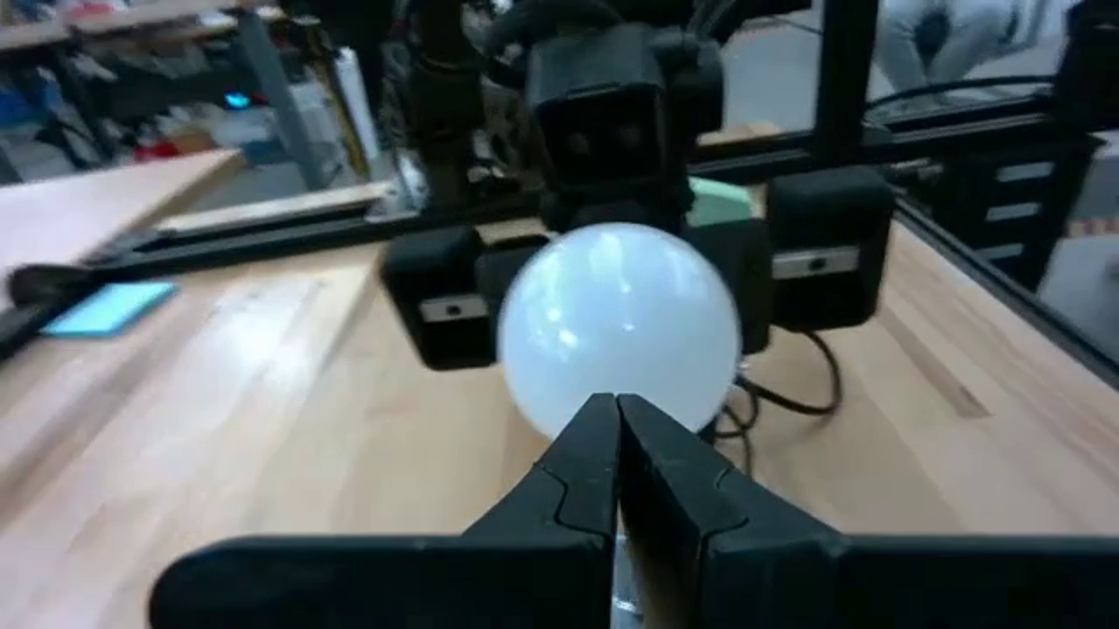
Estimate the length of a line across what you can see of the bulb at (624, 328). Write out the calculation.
Physical size: about 5.4 cm
Opposite edges: (499, 334), (737, 323)
Apparent size = sqrt((737 - 499)^2 + (334 - 323)^2) = 238 px
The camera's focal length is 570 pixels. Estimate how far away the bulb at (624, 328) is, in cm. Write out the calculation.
Depth = focal length * physical size / apparent size = 570 * 5.4 / 238 = 12.9 cm
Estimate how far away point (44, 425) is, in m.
0.374
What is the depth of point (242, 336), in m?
0.432
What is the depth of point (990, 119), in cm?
51.7
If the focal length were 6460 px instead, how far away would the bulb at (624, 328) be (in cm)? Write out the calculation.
Depth = focal length * physical size / apparent size = 6460 * 5.4 / 238 = 146.6 cm
